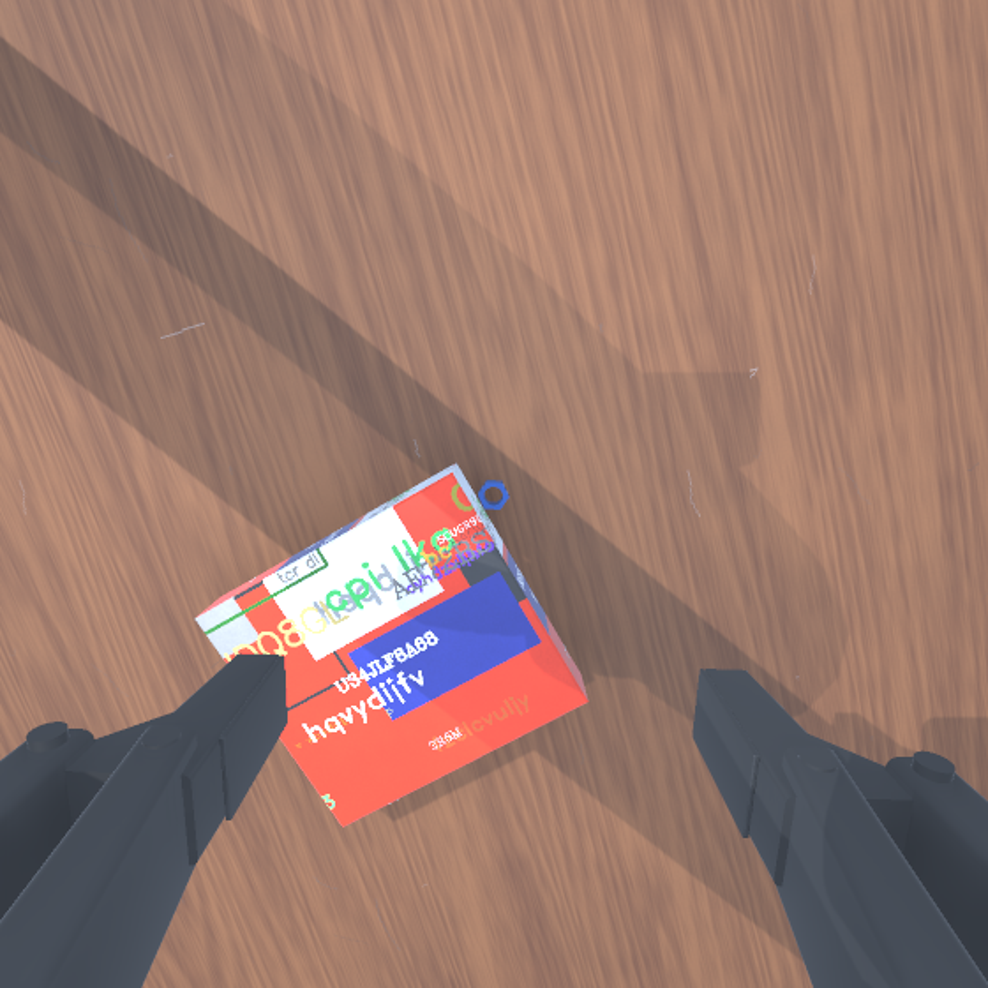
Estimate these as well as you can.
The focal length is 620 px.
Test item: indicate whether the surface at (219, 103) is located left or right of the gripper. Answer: Aligning the TCP with the surface at (219, 103) requires a shift to the left.
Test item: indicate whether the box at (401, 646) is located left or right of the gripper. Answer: Aligning the TCP with the box at (401, 646) requires a shift to the left.
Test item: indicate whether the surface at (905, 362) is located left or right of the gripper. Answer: Aligning the TCP with the surface at (905, 362) requires a shift to the right.
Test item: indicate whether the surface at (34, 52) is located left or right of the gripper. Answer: Aligning the TCP with the surface at (34, 52) requires a shift to the left.
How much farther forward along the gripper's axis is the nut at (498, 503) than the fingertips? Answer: Along the gripper's pointing direction, the nut at (498, 503) lies ahead of the fingertips by 112 mm.
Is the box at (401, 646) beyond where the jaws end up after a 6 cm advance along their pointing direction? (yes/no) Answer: yes
